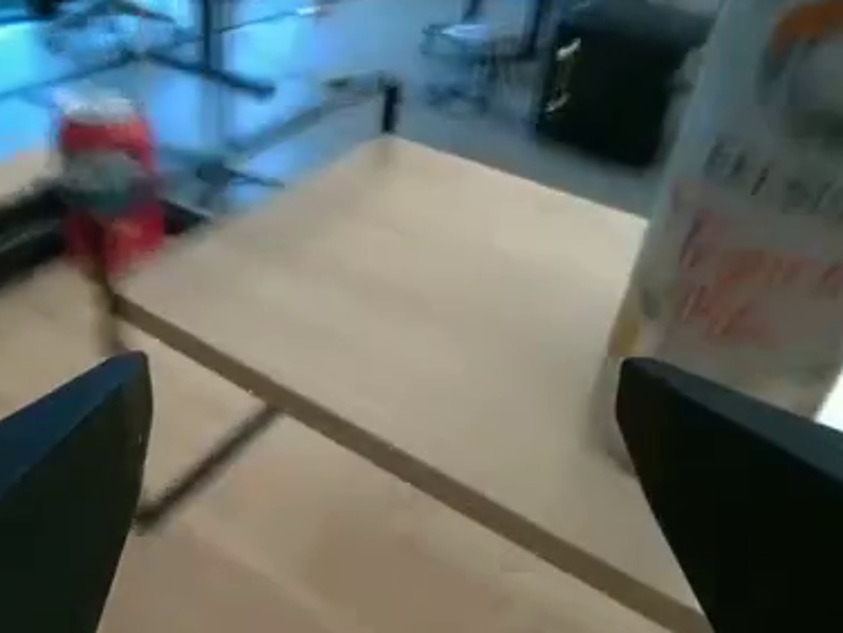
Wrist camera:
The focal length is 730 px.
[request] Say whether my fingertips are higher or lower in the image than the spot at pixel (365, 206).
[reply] Lower.
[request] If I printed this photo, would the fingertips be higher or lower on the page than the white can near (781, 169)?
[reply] Lower.
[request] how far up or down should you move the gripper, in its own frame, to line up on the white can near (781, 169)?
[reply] Up 2.0 cm.
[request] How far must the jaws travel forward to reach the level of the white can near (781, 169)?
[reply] 5.2 cm.
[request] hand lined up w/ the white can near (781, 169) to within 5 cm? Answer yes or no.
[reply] No.
